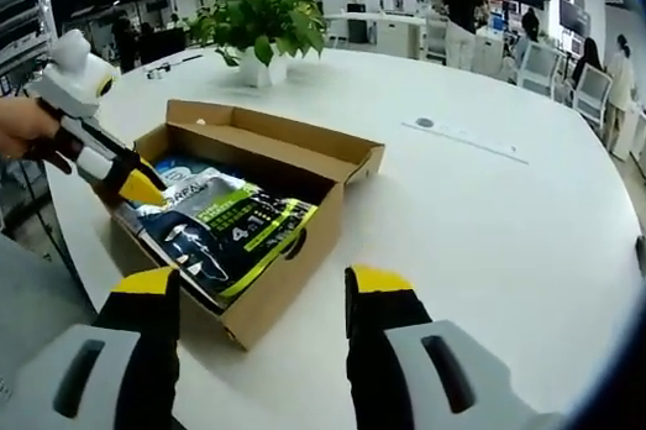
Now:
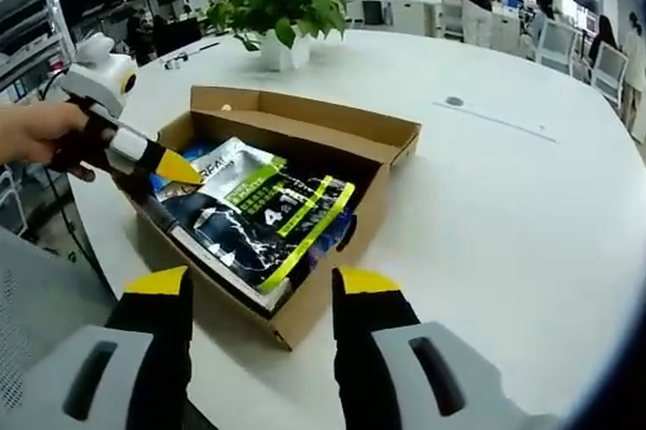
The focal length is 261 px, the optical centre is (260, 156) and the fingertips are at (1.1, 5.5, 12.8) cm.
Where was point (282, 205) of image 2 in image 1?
[249, 224]
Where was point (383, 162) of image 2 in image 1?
[338, 181]
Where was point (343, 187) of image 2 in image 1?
[308, 209]
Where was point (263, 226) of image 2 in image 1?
[230, 241]
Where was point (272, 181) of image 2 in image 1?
[242, 203]
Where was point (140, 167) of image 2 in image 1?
[113, 173]
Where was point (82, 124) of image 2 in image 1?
[52, 130]
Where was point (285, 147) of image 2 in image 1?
[251, 164]
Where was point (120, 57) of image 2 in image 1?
[98, 63]
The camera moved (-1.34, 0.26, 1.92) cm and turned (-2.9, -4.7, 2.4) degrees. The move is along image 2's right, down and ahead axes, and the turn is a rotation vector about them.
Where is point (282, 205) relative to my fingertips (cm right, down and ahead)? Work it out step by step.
Match in image 1: (249, 224)
Lens distortion: small
Corrected for the turn = (249, 224) rotated by (2.9, 4.7, -2.4) degrees = (273, 210)
Disparity in x = 273 - 282 = -9 px, too small to triangulate
Estimated depth ~ 21.5 cm
Right of the camera = (x - centre x) * depth / focal length = (282 - 260) * 21.5 / 261 = 1.8 cm
Down from the camera = (y - centre y) * depth / focal length = (205 - 156) * 21.5 / 261 = 4.0 cm
From the fingertips = (right, down, depth) - fingertips = (1.8, 4.0, 21.5) - (1.1, 5.5, 12.8) = (0.7, -1.5, 8.7) cm
Between the fingers? no
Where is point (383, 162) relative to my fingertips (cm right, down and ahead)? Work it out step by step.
Match in image 1: (338, 181)
Lens distortion: too large to triangulate
Estimated depth ~ 19.9 cm
Right of the camera ~ 10.1 cm
Down from the camera ~ 0.5 cm
From the fingertips = (right, down, depth) - fingertips = (10.1, 0.5, 19.9) - (1.1, 5.5, 12.8) = (9.0, -5.0, 7.1) cm
Between the fingers? no
